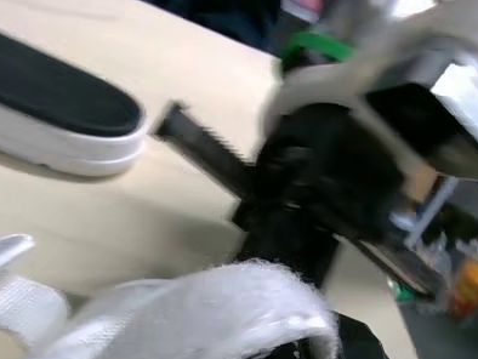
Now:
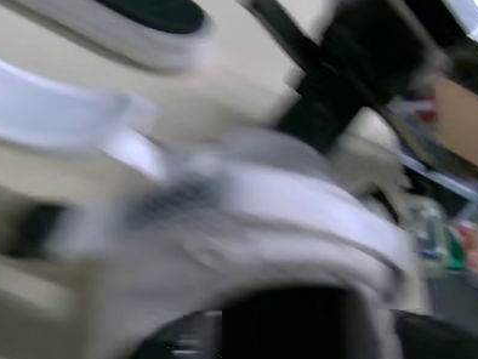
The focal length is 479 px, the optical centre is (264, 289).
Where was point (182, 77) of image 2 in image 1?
[119, 181]
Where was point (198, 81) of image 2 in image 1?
[138, 184]
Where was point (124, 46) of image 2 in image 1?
[44, 158]
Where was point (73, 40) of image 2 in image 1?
out of view
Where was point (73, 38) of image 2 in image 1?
out of view
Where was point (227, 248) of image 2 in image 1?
out of view
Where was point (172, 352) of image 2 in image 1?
on the gripper
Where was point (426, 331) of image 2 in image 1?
on the gripper
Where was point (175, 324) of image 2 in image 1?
on the gripper
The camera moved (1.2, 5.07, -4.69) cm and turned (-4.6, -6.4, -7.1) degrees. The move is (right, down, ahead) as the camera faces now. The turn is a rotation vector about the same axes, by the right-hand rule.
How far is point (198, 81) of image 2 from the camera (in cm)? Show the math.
In image 1: (138, 184)
Lens distortion: small
Without the rotation = (138, 184) rotated by (4.6, 6.4, 7.1) degrees = (208, 134)
Shift in y = 134 - 81 = 53 px
Pixels from centre = 134 - 289 = -155 px
Depth = (focal length × move down - pixels from centre × move ahead) / shift = (479 × 5.07 - (-155) × (-4.69)) / 53 = (2428.53 - 726.95) / 53 = 1701.58 / 53 = 32.1 cm
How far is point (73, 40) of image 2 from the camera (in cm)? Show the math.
In image 1: out of view, so can't triangulate
Depth by eye ≈ 27.8 cm
